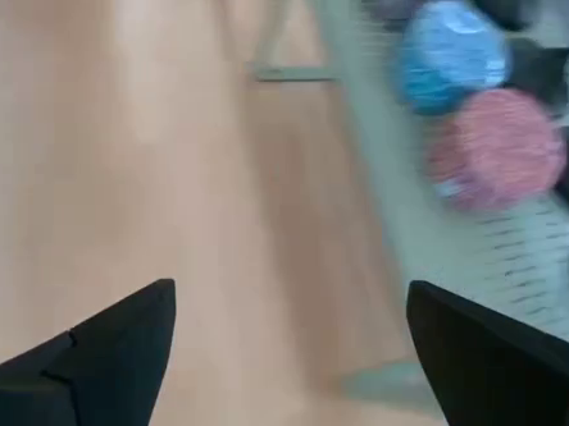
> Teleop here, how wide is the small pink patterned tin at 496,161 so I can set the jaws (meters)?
0.069 meters
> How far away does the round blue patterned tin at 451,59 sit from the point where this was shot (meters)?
0.223 meters
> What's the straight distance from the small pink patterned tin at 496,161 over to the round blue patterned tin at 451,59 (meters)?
0.063 meters
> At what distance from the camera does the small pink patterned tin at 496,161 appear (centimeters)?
20.6 centimeters
